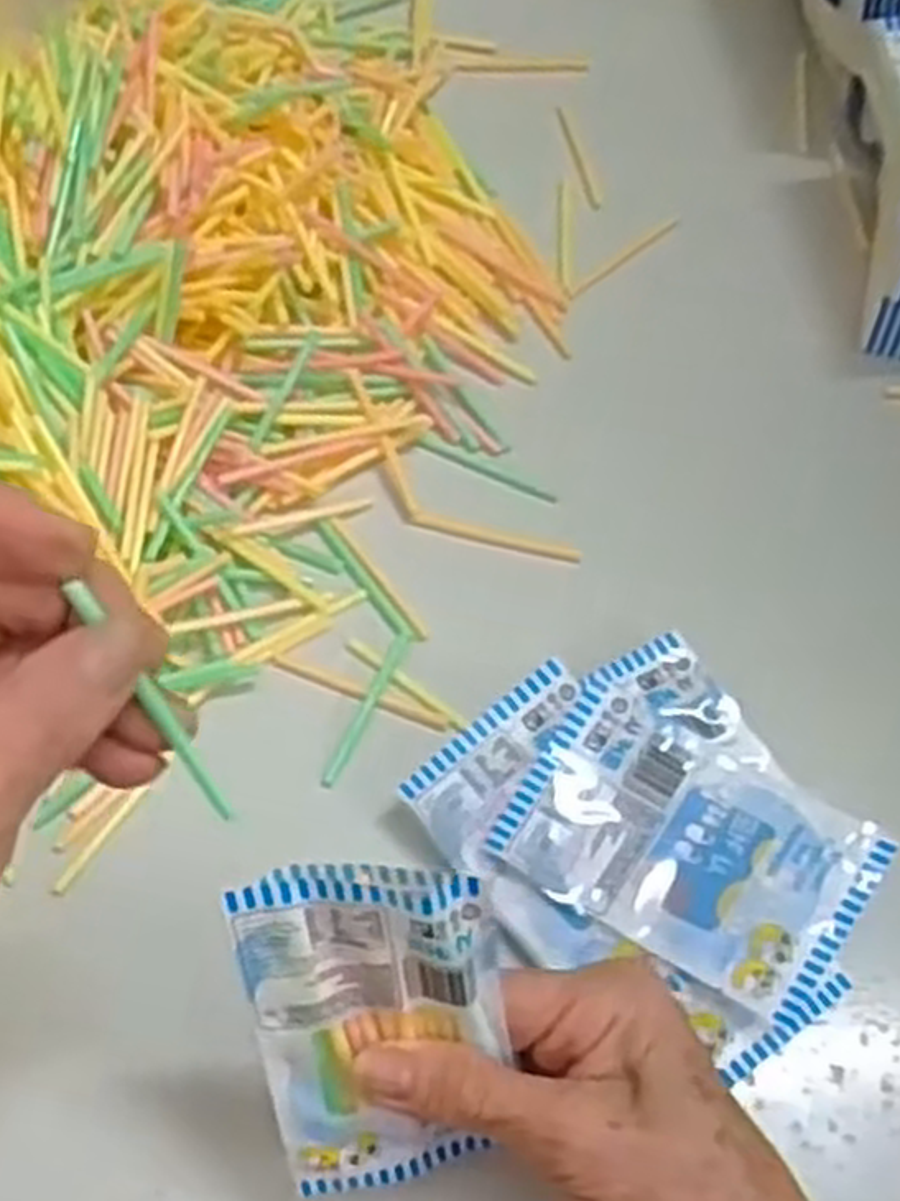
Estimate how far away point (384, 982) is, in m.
0.32
